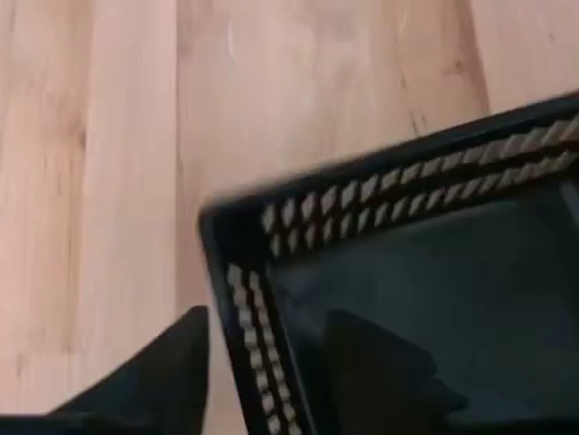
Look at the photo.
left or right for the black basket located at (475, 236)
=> right
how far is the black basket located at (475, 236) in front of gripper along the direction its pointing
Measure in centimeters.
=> 6.3
